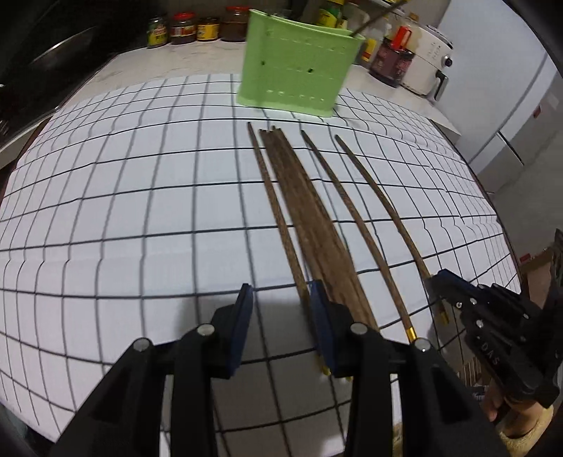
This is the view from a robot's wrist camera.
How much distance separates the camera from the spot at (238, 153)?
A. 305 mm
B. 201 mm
B
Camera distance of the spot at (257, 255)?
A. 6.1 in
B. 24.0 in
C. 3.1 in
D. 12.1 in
A
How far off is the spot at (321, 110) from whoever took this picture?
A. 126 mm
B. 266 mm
B
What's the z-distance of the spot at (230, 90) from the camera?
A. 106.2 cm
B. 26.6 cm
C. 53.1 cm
B
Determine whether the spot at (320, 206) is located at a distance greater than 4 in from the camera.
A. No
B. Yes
B
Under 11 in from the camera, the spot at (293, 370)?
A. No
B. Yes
B
